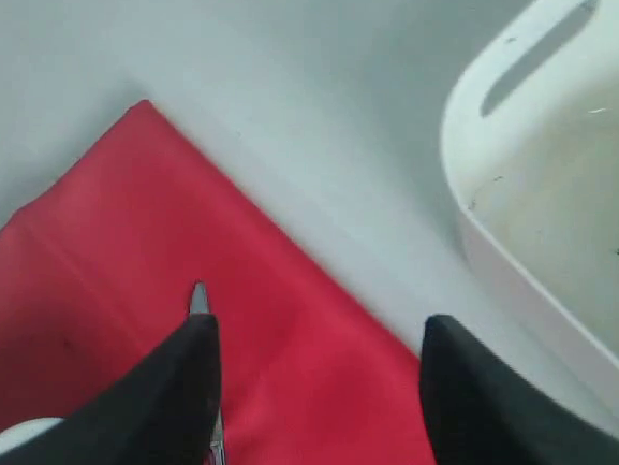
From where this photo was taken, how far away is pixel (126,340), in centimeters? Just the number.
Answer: 36.3
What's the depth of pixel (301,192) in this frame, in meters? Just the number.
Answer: 0.367
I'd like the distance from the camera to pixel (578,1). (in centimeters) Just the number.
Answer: 21.6
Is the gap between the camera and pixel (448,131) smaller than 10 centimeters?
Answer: no
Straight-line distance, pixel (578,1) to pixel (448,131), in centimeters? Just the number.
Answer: 8.1
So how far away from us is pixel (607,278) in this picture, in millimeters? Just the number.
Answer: 304
